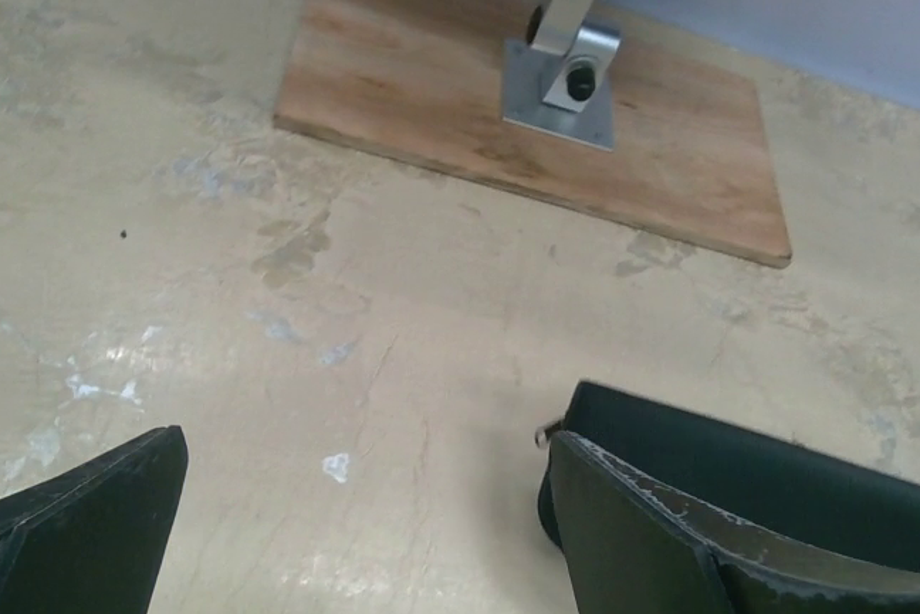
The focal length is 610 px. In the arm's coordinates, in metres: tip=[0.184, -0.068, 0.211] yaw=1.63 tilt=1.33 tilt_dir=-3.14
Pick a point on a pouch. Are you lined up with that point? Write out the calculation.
Pouch: pixel (780, 476)
Spot straight below the gripper: (288, 564)
Error right in the image: about 0.200 m
Error up in the image: about 0.025 m
Image right, in the arm's axes = (cos(yaw), sin(yaw)) = (cos(1.63), sin(1.63)) = (-0.059, 0.998)
Image up, in the arm's axes = (-sin(yaw), cos(yaw)) = (-0.998, -0.059)
Move = error right * image right + error up * image up = 0.200 * (-0.059, 0.998) + 0.025 * (-0.998, -0.059) = (-0.037, 0.198) m
Goal = tip + move = (0.184, -0.068) + (-0.037, 0.198) = (0.147, 0.130) m
Distance to move = sqrt((-0.037)^2 + 0.198^2) = 0.201 m
Lined up (within 0.02 m)? 0.201 >= 0.02, so no
